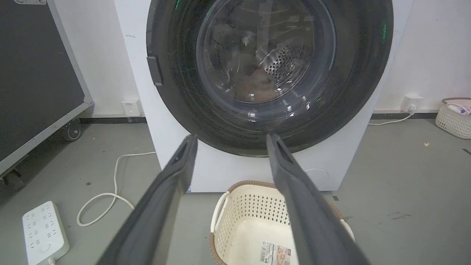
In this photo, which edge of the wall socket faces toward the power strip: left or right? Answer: Left
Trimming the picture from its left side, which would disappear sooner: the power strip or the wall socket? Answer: The power strip
